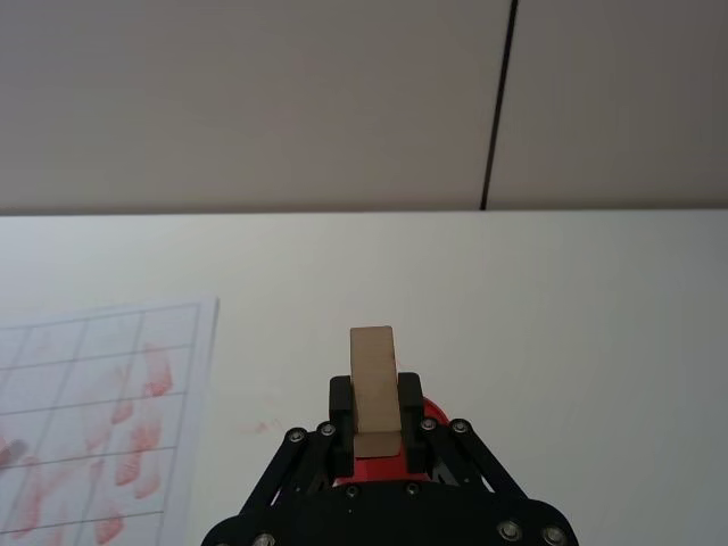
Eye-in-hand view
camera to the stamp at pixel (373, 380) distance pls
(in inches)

I'd say 6.6in.

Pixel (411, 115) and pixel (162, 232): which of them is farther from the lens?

Pixel (162, 232).

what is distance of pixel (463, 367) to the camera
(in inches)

That's 10.4in.

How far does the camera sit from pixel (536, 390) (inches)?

Pixel (536, 390) sits about 10.0in away.

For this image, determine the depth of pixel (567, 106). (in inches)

Looks like 11.1in.

